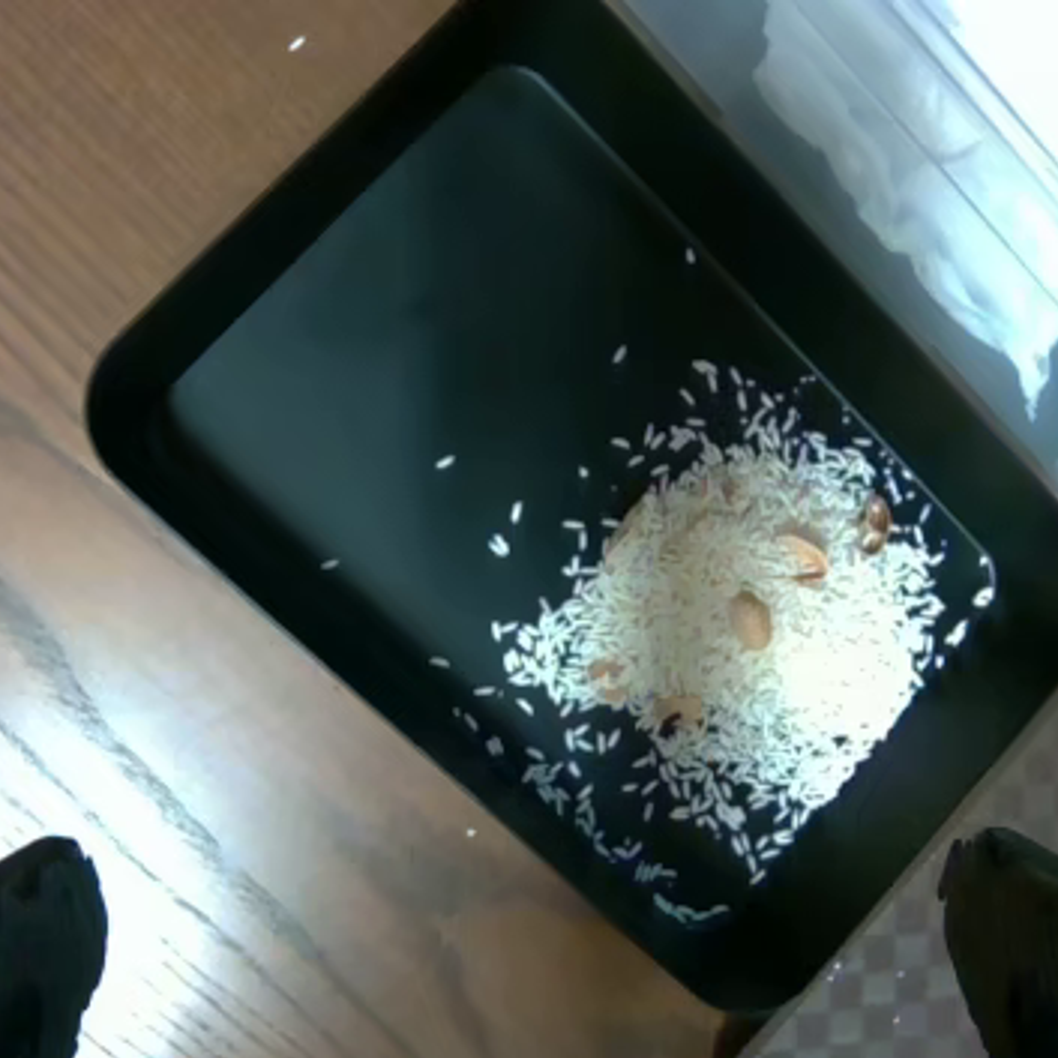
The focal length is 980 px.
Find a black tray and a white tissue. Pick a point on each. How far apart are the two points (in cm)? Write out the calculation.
Black tray: pixel (526, 223), depth ≈ 30.9 cm
White tissue: pixel (951, 205), depth ≈ 28.6 cm
Difference across the image ≈ 12.5 cm
Depth difference = 30.9 − 28.6 = 2.3 cm
Total distance = √(difference across the image² + depth difference²) = √(12.5² + 2.3²) = 12.7 cm
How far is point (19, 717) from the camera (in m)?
0.28
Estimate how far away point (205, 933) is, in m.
0.30
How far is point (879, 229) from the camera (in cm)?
29.9
